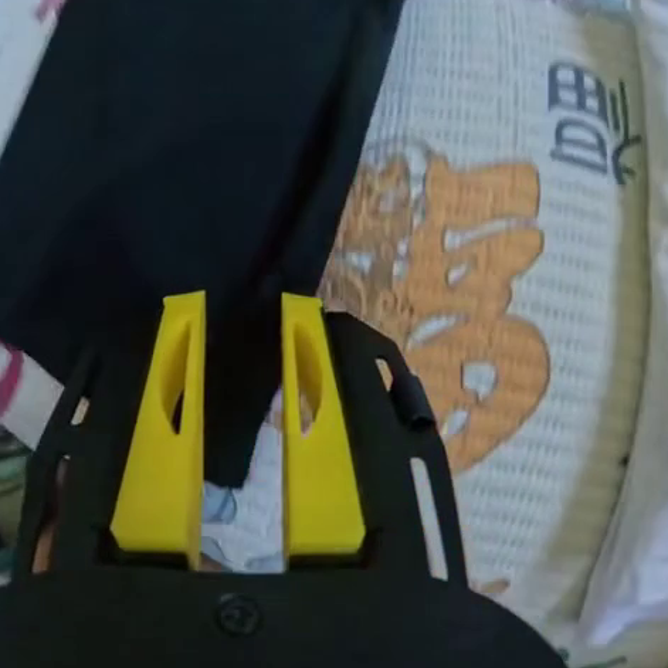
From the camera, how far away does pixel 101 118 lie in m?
0.217

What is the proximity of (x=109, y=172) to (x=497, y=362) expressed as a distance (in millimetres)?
253

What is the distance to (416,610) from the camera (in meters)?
0.050

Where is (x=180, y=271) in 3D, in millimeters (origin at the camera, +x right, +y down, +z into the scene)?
(-86, -35, 213)

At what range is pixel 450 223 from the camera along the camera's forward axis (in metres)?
0.197

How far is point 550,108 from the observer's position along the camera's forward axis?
18.8 cm

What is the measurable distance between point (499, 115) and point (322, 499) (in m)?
0.213

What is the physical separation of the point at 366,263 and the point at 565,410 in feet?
0.422

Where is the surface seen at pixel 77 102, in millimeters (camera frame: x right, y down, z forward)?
(-183, -172, 222)

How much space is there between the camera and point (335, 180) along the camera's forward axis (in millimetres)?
199

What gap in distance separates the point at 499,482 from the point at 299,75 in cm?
24.3

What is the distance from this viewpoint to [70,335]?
22.8 cm

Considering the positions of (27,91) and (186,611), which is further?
(27,91)

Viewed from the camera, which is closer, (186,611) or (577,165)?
(186,611)

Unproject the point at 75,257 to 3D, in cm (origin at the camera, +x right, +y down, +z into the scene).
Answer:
(-16.9, -5.0, 22.3)

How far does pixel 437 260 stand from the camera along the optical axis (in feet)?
0.648

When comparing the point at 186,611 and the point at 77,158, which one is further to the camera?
the point at 77,158

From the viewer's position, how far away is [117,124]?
8.43 inches

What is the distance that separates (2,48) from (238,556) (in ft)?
1.724

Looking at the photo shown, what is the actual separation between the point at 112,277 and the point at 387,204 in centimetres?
17.0

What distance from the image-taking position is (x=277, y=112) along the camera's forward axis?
0.655 feet
